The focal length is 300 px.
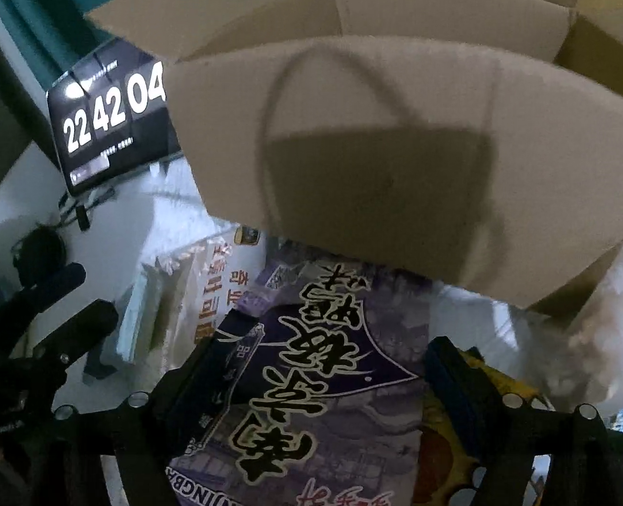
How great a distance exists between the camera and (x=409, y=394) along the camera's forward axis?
0.10 m

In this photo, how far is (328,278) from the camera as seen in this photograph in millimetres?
149

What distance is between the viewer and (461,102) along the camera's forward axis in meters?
0.07

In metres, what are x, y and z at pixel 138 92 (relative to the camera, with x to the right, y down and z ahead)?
(-0.197, -0.181, 0.253)

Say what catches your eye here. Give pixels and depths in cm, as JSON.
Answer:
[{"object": "yellow snack bag", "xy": [453, 463], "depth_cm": 7.1}]

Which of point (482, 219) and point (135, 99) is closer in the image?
point (482, 219)

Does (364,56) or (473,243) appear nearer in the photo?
(364,56)

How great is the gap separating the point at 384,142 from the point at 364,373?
87 mm

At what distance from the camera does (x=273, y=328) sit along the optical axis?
0.419ft

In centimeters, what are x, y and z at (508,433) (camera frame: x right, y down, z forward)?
(5.0, 4.7, 5.2)

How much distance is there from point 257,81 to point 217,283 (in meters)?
0.11

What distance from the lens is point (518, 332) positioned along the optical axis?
0.13 metres

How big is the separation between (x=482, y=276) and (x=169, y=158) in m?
0.32

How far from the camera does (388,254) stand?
14.2cm

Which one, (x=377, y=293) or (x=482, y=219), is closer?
(x=482, y=219)

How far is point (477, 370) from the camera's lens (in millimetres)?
81

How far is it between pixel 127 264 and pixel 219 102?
0.19 m

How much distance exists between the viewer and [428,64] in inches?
2.82
